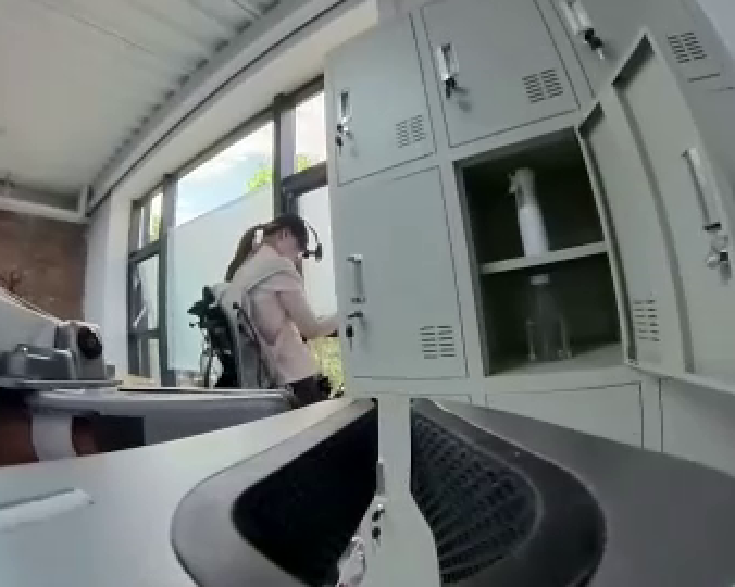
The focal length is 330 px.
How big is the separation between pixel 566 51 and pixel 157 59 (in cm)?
245.5

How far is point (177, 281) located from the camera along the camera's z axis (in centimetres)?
260.8

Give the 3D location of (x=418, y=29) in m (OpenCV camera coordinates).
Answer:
(0.117, -0.629, 0.623)

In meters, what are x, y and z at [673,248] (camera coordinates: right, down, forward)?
(0.370, -0.038, 0.305)

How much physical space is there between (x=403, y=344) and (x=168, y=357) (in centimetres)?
268.1

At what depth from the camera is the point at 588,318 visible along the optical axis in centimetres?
79.3

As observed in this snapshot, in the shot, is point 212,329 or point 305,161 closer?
point 212,329

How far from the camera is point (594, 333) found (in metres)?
0.78

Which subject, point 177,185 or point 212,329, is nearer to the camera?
point 212,329

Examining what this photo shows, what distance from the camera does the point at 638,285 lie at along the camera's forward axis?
15.79 inches

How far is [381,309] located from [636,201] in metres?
0.50

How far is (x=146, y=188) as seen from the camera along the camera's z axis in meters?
2.95

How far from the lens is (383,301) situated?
0.69m

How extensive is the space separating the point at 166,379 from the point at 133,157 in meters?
1.97

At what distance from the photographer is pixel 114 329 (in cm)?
303.4

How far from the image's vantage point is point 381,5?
1158mm

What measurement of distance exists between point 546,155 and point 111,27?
8.001ft

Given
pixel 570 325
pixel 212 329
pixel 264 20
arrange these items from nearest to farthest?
pixel 570 325, pixel 212 329, pixel 264 20

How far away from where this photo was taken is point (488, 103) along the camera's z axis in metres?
0.55

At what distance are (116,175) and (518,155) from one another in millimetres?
3611

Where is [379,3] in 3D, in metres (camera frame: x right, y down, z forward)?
(0.037, -1.342, 1.164)

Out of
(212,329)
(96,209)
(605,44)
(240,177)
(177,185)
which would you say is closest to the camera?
(605,44)

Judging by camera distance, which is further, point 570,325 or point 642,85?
point 570,325
